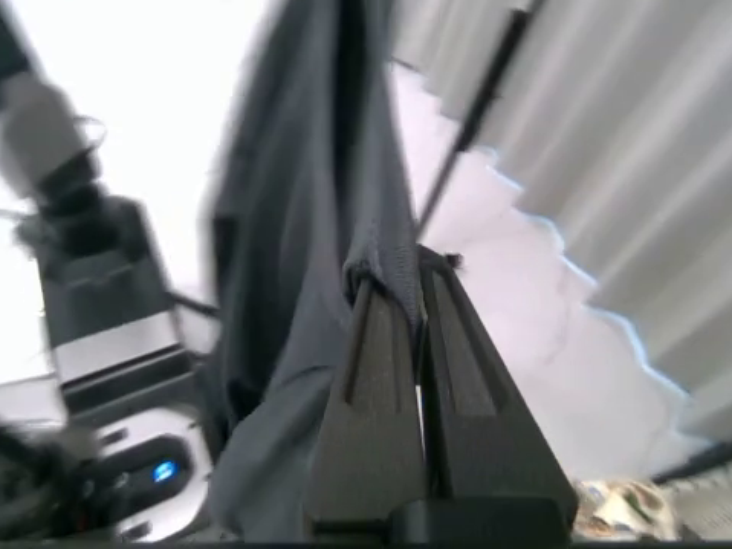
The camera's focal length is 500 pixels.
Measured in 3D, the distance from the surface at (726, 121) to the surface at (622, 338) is 0.64 m.
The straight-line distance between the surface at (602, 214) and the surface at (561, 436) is 0.66 m.
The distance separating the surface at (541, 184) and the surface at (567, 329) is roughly 0.49 m.
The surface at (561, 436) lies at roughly 1.20 m from the camera.
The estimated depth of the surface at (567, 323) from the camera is 1.44 m.
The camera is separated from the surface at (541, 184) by 1.61 m.
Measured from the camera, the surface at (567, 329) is 1.42 m away.
